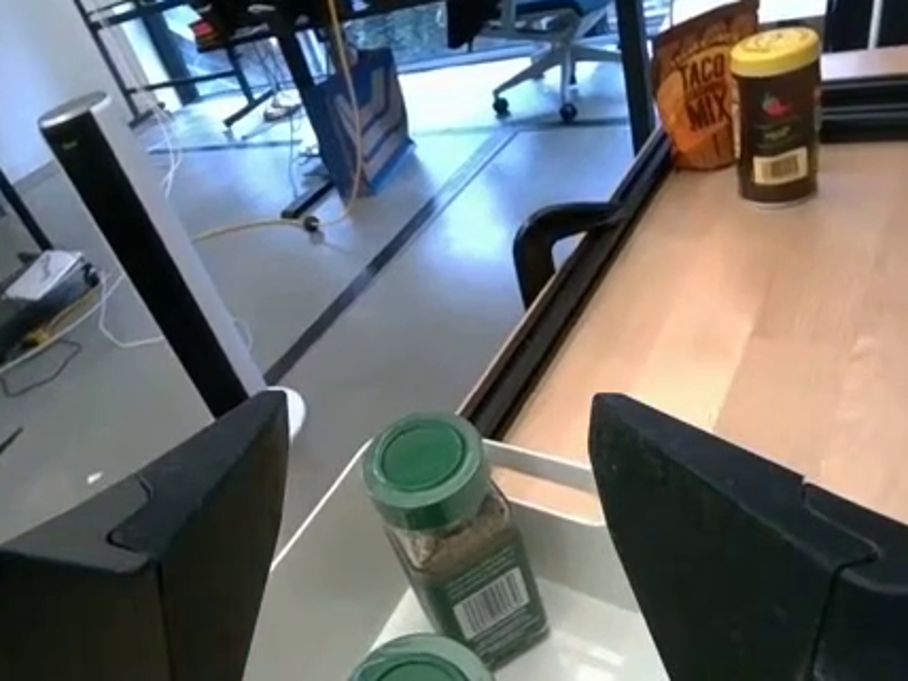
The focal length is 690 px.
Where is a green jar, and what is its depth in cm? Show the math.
Position in the image: (442, 535)
Endpoints: (401, 563), (511, 517)
Apparent size = sqrt((511 - 401)^2 + (563 - 517)^2) = 119 px
Physical size: about 4.2 cm
Distance from the camera = focal length * physical size / apparent size = 690 * 4.2 / 119 = 24.4 cm
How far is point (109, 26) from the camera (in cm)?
408.1
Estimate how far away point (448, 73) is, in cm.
334.6
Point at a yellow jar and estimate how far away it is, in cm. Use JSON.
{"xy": [775, 113], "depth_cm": 43.9}
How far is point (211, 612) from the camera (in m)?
0.072
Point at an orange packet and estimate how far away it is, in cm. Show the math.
Position in the image: (703, 79)
Endpoints: (682, 169), (712, 8)
Apparent size = sqrt((712 - 682)^2 + (169 - 8)^2) = 164 px
Physical size: about 11.8 cm
Distance from the camera = focal length * physical size / apparent size = 690 * 11.8 / 164 = 49.6 cm
